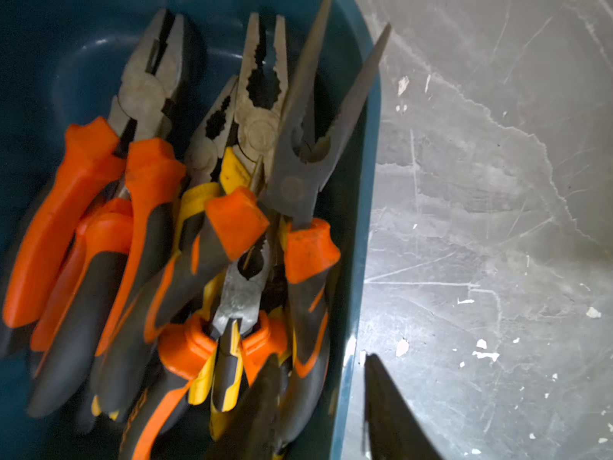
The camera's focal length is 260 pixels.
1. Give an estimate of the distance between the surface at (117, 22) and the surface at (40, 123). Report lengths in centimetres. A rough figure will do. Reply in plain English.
Roughly 6 cm in a straight line.
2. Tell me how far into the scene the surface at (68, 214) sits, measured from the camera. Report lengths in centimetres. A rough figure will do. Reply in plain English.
It's about 12 cm away.
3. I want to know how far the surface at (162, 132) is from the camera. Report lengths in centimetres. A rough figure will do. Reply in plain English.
I'd say 12 cm.
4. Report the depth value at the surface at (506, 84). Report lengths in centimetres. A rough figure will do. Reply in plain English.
That's 16 cm.
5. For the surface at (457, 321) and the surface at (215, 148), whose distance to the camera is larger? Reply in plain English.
The surface at (457, 321) lies farther out.
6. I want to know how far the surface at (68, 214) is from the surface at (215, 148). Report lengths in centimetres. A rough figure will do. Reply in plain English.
About 7 cm.
